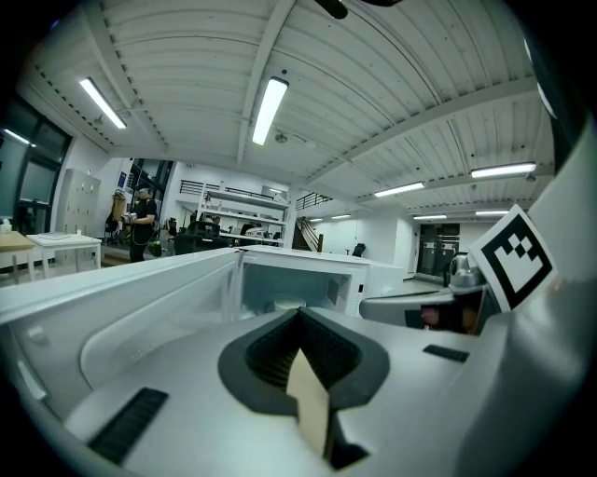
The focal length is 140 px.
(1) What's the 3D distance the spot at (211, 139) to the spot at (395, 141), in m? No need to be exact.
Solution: 3.5
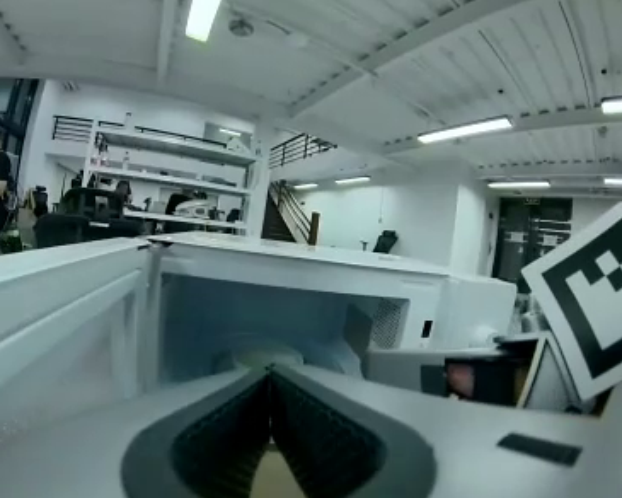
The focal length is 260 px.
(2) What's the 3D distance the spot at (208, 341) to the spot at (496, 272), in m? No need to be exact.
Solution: 7.3
